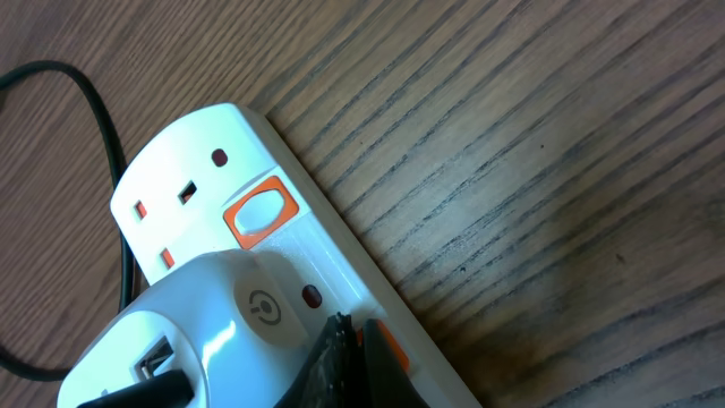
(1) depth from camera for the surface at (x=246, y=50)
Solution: Approximately 148 millimeters.
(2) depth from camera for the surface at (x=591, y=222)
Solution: Approximately 100 millimeters.
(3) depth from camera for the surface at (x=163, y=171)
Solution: Approximately 127 millimeters.
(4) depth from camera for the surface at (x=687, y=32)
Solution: Approximately 93 millimeters.
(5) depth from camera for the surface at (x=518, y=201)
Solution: Approximately 108 millimeters.
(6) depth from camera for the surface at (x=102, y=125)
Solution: Approximately 177 millimeters.
